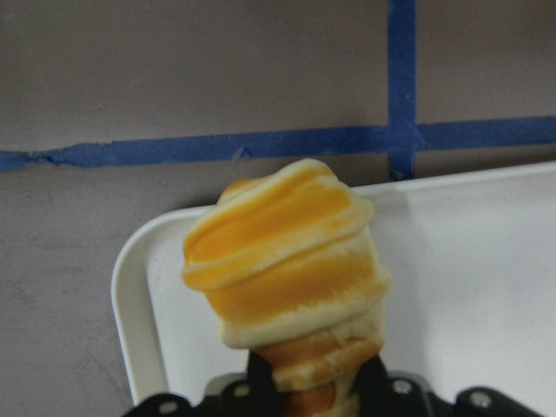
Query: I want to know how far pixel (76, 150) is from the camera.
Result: 16.2 cm
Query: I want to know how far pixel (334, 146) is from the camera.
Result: 15.5 cm
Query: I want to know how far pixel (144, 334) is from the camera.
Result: 16.6 cm
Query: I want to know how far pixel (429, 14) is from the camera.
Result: 14.3 cm
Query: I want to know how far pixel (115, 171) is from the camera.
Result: 16.3 cm
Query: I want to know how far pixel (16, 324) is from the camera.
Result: 17.9 cm
